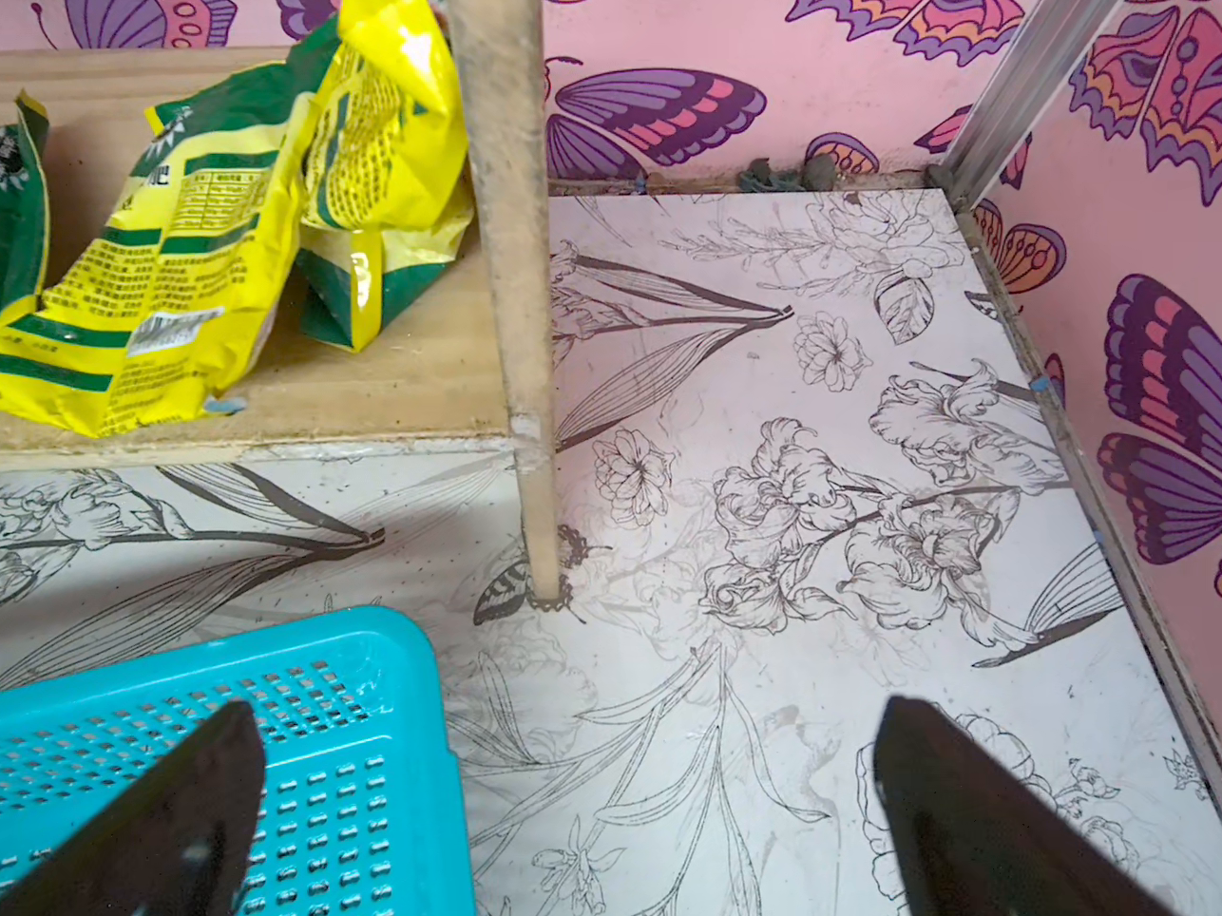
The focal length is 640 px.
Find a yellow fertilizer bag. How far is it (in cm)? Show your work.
Position in the image: (143, 335)
Edge pixels: (65, 428), (324, 75)
Span in the image = sqrt((324 - 65)^2 + (428 - 75)^2) = 438 px
Actual span ≈ 13.1 cm
Distance from the camera = focal length * actual span / span in the image = 640 * 13.1 / 438 = 19.1 cm
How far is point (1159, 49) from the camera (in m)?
0.416
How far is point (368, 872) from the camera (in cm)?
32.1
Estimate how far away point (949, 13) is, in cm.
48.3
